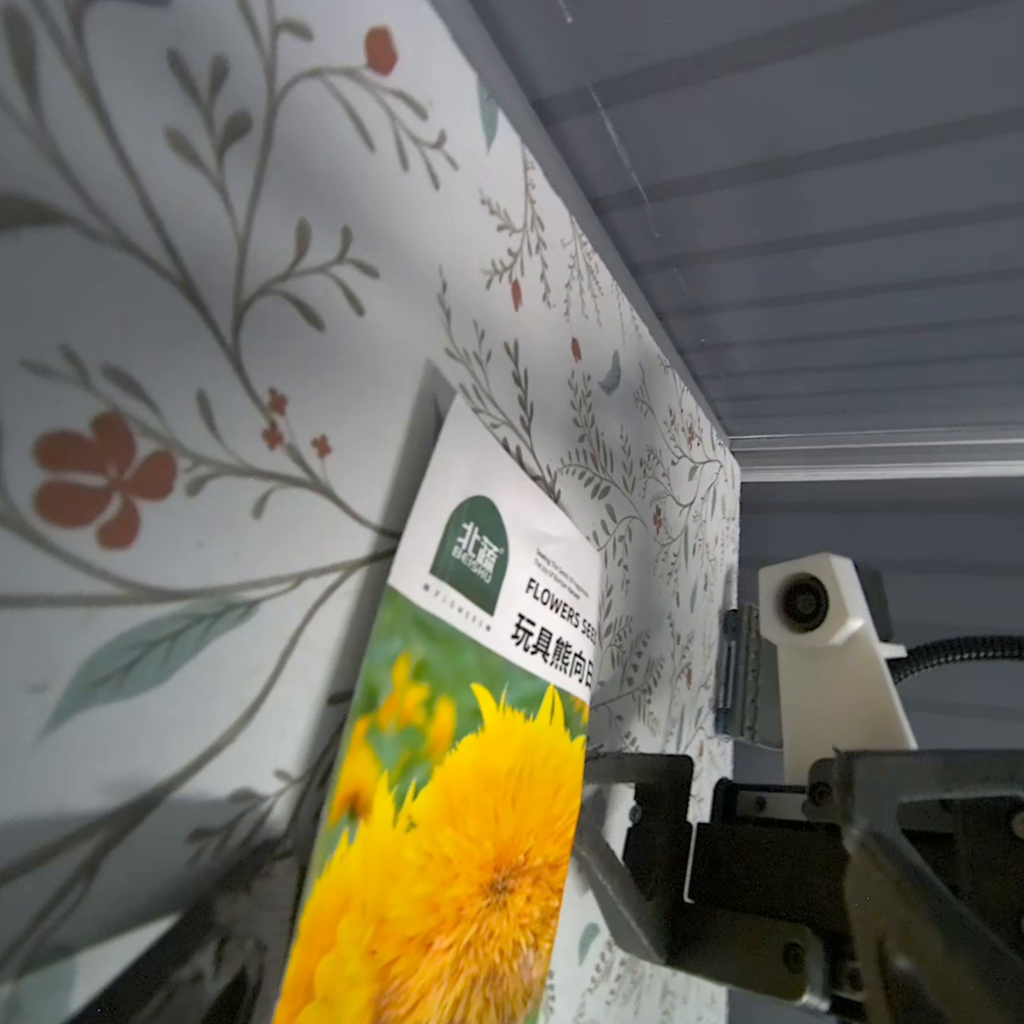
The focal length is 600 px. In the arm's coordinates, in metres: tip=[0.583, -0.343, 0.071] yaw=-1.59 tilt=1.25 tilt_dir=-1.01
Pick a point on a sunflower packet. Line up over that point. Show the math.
Sunflower packet: pixel (418, 964)
Where the gripper would land: (374, 831)
Offset right in the picture ~ 0.013 m
Offset up in the picture ~ -0.029 m
Picture right, in the arm's axes = (cos(yaw), sin(yaw)) = (cos(-1.59), sin(-1.59)) = (-0.019, -1.000)
Picture up, in the arm's axes = (-sin(yaw), cos(yaw)) = (1.000, -0.019)
Move = offset right * picture right + offset up * picture up = 0.013 * (-0.019, -1.000) + (-0.029) * (1.000, -0.019) = (-0.029, -0.012) m
Target = tip + move = (0.583, -0.343) + (-0.029, -0.012) = (0.554, -0.355) m
Distance to move = sqrt((-0.029)**2 + (-0.012)**2) = 0.031 m
Lined up before the move (within 0.02 m)? 0.031 >= 0.02, so no
